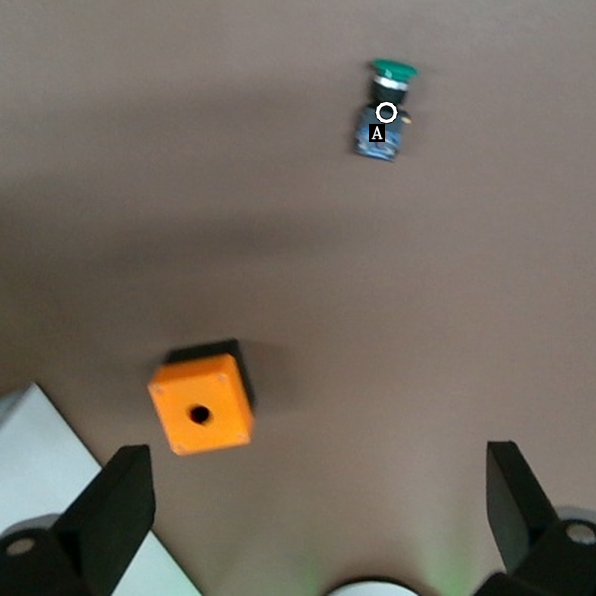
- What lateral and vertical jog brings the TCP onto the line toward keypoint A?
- Right by 3.8 cm, then up by 13.3 cm.
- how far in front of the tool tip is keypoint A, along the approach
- 32.1 cm.
